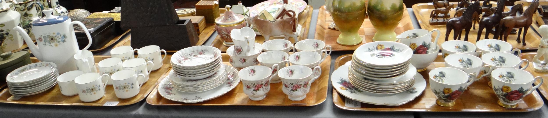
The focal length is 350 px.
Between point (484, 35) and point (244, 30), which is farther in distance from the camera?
point (484, 35)

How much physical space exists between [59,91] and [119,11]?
916 millimetres

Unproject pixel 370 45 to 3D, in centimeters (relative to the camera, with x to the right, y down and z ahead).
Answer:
(31, -4, 114)

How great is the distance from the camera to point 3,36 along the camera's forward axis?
1534mm

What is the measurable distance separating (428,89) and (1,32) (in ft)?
5.66

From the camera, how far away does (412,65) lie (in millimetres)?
1119

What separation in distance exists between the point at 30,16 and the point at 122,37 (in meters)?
0.42

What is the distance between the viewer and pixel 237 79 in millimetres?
1216

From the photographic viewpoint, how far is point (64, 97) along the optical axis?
1183 millimetres

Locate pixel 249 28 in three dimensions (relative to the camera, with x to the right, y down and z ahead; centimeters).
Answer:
(-9, -12, 133)

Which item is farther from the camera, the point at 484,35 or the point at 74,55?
the point at 484,35

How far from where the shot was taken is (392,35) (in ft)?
5.17

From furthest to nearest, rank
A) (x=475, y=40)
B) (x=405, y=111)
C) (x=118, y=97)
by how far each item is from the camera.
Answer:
1. (x=475, y=40)
2. (x=118, y=97)
3. (x=405, y=111)

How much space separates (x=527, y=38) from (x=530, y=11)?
0.55 feet

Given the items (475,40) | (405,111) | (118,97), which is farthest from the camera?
(475,40)

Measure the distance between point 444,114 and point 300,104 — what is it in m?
0.39

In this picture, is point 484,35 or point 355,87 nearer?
point 355,87

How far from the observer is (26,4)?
5.46ft

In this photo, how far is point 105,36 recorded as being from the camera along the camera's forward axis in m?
1.69

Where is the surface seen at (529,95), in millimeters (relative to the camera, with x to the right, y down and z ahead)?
(715, 102, 983)

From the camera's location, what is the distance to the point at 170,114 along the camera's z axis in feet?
3.44

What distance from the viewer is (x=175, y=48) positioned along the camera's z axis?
1575mm

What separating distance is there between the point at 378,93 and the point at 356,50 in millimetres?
160
